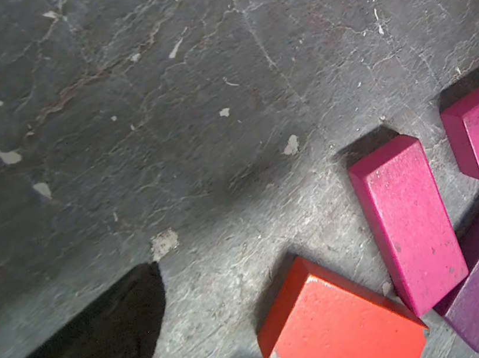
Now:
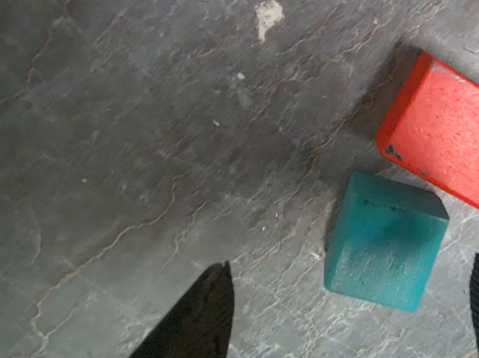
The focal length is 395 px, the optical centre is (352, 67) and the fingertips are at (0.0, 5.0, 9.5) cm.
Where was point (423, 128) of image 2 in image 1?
[300, 332]
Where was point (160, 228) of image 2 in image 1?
out of view
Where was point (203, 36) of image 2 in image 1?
[94, 273]
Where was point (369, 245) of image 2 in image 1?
out of view
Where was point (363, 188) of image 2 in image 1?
out of view
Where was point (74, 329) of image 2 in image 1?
out of view
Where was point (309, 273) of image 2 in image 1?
out of view
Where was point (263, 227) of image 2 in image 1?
out of view
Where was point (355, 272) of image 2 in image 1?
out of view
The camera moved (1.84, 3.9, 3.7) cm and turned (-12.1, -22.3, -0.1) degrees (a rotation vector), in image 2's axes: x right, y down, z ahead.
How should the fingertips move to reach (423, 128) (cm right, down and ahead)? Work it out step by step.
In image 1: (300, 332)
Lens distortion: small, but non-square pixels can throw off triangulation
Estimated depth ≈ 10.9 cm
Right of the camera = (x - centre x) × depth / focal length = (423 - 352) × 10.9 / 395 = 2.0 cm
Down from the camera = (y - centre y) × depth / focal length = (128 - 67) × 10.9 / 395 = 1.7 cm
From the fingertips = (right, down, depth) - fingertips = (2.0, 1.7, 10.9) - (0.0, 5.0, 9.5) = (2.0, -3.3, 1.4) cm
Is that point where the fingertips would close? no
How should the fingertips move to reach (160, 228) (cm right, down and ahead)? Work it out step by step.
In image 1: out of view, so can't triangulate
Estimated depth ≈ 12.7 cm
Right of the camera ≈ -6.2 cm
Down from the camera ≈ 4.9 cm
From the fingertips = (right, down, depth) - fingertips = (-6.2, 4.9, 12.7) - (0.0, 5.0, 9.5) = (-6.2, -0.1, 3.2) cm
Is that point where the fingertips would close? no
